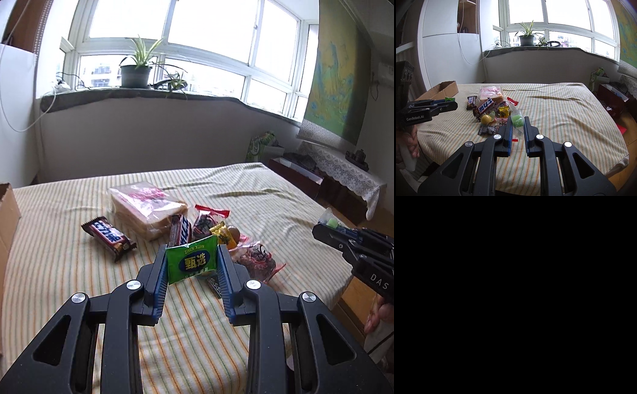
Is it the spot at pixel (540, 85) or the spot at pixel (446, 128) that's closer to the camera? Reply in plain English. The spot at pixel (446, 128), by the look of it.
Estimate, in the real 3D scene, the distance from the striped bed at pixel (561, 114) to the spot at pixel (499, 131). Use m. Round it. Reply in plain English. Roughly 0.20 meters.
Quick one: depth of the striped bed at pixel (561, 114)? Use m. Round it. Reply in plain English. Roughly 0.23 meters.
